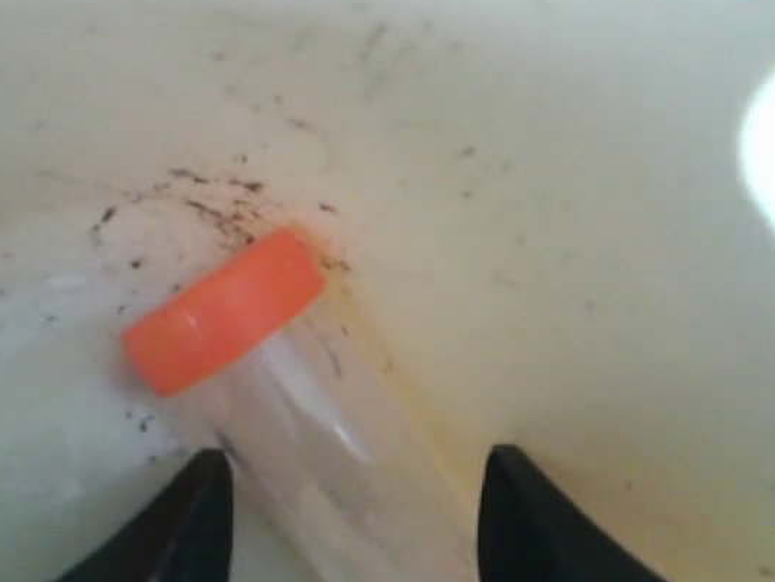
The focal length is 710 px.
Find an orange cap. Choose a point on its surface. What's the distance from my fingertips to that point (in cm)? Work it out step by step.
Where the fingertips would meet: pixel (358, 498), depth ≈ 12.0 cm
Orange cap: pixel (156, 343), depth ≈ 10.4 cm
Forward = object depth - fingertip depth = 10.4 - 12.0 = -1.6 cm
Right of the fingertips ≈ -2.9 cm
Down from the fingertips ≈ -2.7 cm
Straight-line distance = √(forward² + right² + down²) = √((-1.6)² + (-2.9)² + (-2.7)²) = 4.3 cm
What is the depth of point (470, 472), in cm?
12.8
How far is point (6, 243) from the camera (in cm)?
10.9
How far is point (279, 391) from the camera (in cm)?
12.0
